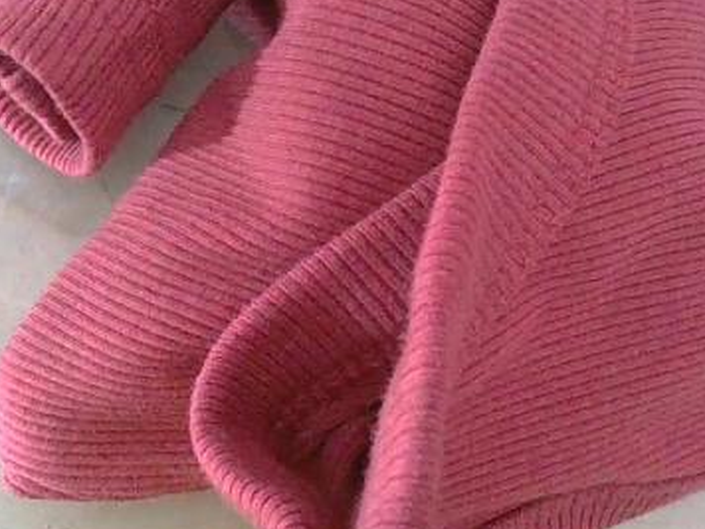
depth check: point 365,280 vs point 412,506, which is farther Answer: Point 365,280
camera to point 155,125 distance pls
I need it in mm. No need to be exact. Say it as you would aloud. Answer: One hundred thirty-five millimetres
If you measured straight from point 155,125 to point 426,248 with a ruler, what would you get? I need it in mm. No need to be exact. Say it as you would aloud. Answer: Seventy-one millimetres
